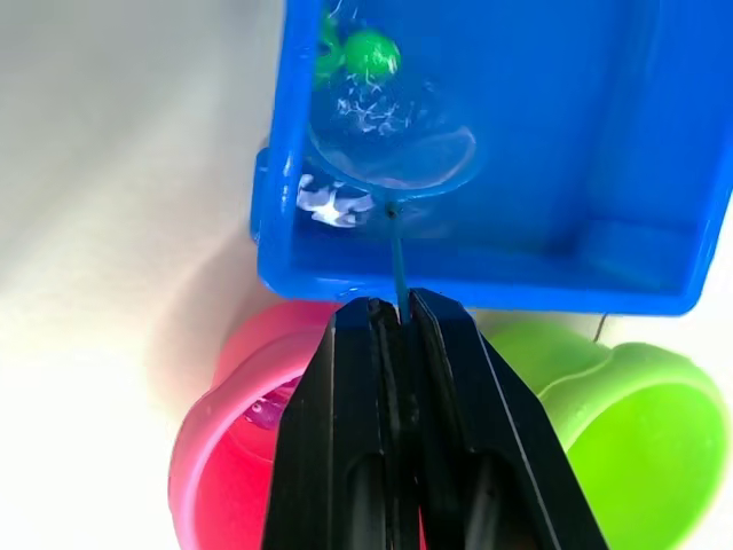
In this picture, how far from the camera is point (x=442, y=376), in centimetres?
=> 6 cm
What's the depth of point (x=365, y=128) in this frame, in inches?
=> 7 in
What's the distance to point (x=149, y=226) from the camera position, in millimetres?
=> 196 mm
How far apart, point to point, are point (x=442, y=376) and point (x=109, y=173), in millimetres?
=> 181 mm
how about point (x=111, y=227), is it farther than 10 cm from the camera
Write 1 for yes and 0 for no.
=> 1
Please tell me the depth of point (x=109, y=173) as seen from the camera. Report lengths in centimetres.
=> 19 cm
